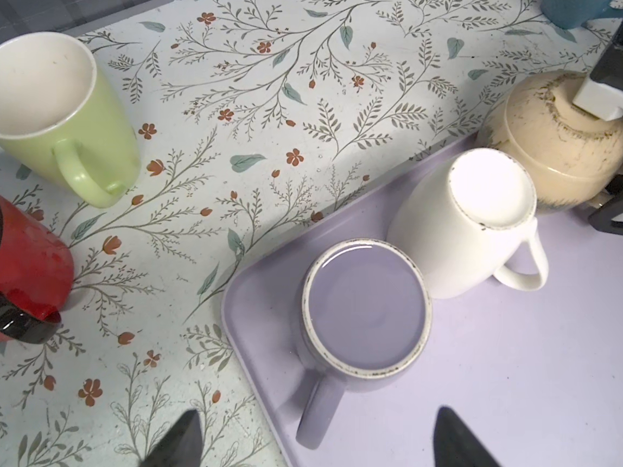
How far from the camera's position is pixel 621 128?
24.7cm

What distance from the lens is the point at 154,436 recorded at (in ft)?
0.860

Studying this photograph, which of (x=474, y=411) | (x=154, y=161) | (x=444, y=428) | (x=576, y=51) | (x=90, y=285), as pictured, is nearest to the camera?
(x=444, y=428)

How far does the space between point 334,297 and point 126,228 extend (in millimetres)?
205

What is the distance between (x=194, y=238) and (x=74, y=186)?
10.1cm

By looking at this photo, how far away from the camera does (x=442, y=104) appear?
0.365 m

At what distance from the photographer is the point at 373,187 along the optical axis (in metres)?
0.332

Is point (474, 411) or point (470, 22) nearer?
point (474, 411)

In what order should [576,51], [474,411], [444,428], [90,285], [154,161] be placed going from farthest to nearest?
[576,51] → [154,161] → [90,285] → [474,411] → [444,428]

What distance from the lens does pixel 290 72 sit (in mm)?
376

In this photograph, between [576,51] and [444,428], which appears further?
[576,51]

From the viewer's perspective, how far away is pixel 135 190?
0.327m

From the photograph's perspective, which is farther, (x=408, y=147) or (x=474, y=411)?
(x=408, y=147)

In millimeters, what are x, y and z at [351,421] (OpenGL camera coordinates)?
(29, -125, -264)

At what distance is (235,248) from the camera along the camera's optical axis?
31.0cm

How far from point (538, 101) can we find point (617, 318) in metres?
0.176

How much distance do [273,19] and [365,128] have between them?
0.547 ft

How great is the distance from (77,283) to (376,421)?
0.829ft

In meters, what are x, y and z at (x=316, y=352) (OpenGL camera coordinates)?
(0.003, -0.060, -0.199)

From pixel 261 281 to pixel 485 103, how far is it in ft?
0.915

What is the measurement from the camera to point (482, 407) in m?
0.268

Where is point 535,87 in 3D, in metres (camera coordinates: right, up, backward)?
(0.166, 0.101, -0.264)

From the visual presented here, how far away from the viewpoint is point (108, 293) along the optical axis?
0.970 feet
